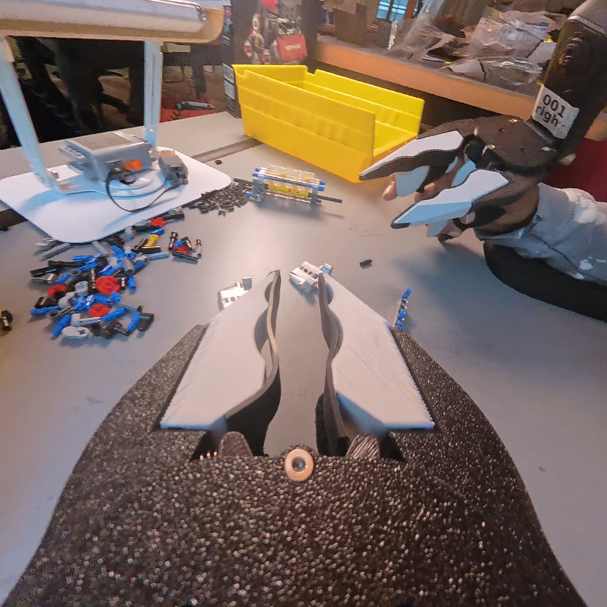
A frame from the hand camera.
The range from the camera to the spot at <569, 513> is 160 millimetres.
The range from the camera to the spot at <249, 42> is 493 millimetres.
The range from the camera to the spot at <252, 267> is 265 millimetres.
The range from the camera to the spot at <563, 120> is 208 millimetres.
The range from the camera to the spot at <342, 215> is 365 millimetres.
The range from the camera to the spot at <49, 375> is 167 millimetres.
